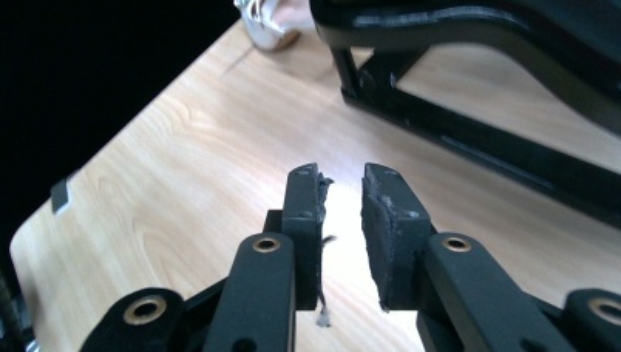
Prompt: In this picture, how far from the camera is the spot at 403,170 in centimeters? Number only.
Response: 26

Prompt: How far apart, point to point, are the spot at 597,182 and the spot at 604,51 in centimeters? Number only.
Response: 10

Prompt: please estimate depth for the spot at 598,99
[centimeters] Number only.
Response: 13

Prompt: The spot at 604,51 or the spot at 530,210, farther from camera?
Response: spot at 530,210

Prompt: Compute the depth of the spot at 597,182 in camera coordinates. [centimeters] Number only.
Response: 20

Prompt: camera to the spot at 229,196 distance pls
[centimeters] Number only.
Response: 31

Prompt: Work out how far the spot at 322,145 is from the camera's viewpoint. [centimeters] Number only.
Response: 30

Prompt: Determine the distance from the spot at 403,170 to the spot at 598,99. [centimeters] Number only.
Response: 14

